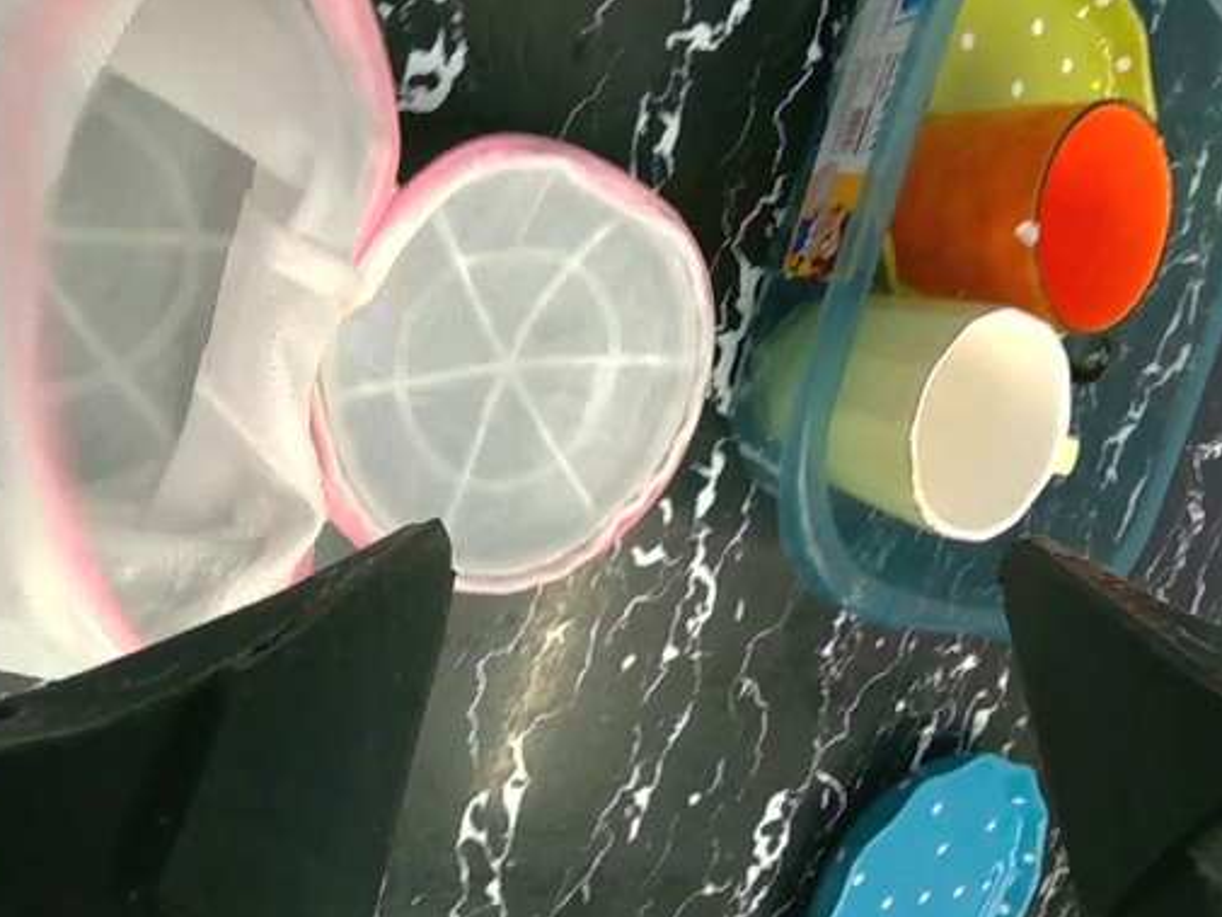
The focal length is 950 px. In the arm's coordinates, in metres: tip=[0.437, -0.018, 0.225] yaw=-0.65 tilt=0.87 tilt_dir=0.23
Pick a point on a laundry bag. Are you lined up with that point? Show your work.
Laundry bag: at (185, 105)
Going straight down, the gripper lands at: (375, 374)
Offset right in the image: about -0.050 m
Offset up in the image: about 0.075 m
Image right, in the arm's axes = (cos(yaw), sin(yaw)) = (cos(-0.65), sin(-0.65)) = (0.796, -0.605)
Image up, in the arm's axes = (-sin(yaw), cos(yaw)) = (0.605, 0.796)
Move = offset right * image right + offset up * image up = -0.050 * (0.796, -0.605) + 0.075 * (0.605, 0.796) = (0.006, 0.090) m
New position = tip + move = (0.437, -0.018) + (0.006, 0.090) = (0.443, 0.072) m
Length of the move = sqrt(0.006^2 + 0.090^2) = 0.090 m
Lined up (within 0.02 m)? 0.090 >= 0.02, so no
